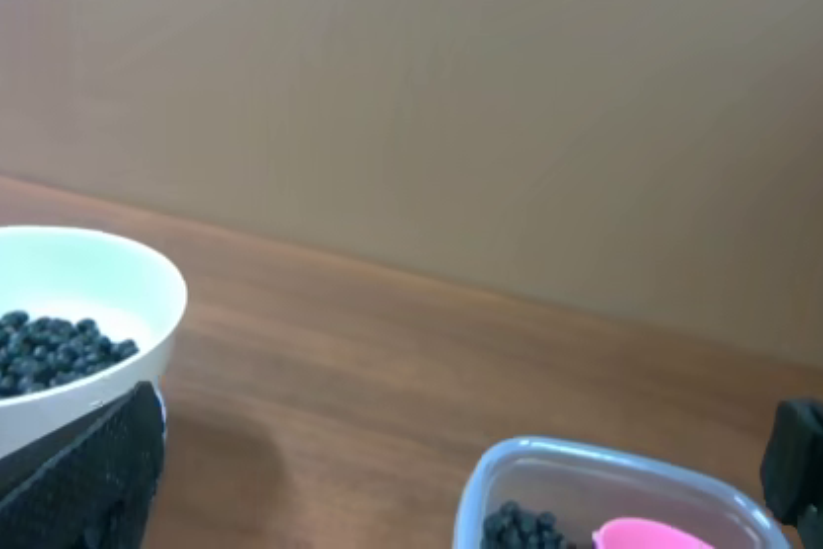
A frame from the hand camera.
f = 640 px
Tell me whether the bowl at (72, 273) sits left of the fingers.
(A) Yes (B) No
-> (A) Yes
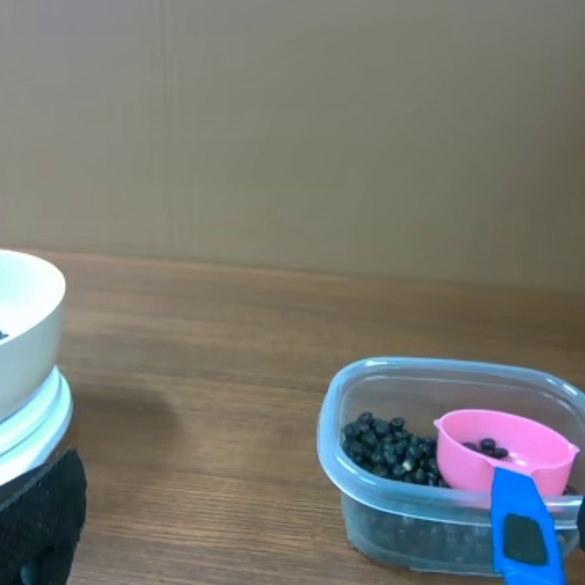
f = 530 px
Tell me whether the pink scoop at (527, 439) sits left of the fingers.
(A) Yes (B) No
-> (B) No
